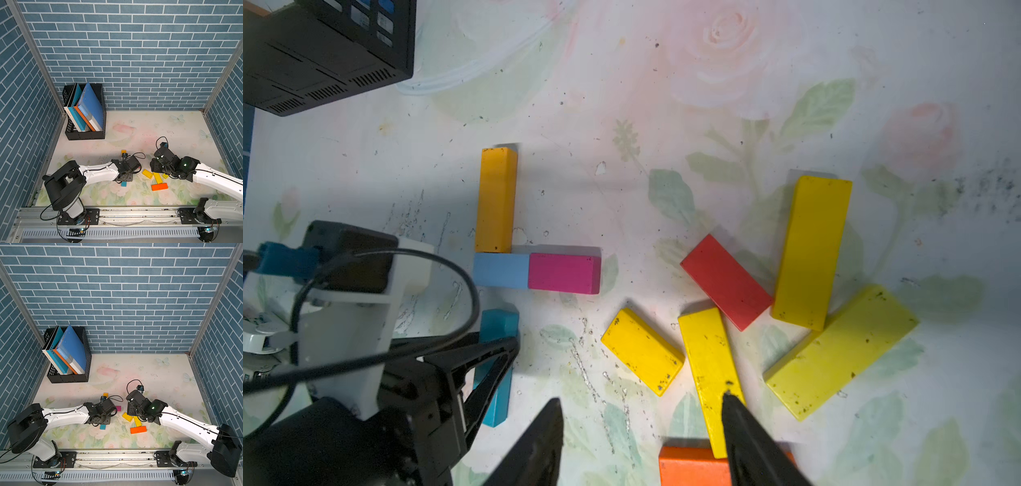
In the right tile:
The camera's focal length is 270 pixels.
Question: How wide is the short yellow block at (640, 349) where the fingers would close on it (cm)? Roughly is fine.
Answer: 3

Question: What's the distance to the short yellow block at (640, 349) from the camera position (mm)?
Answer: 204

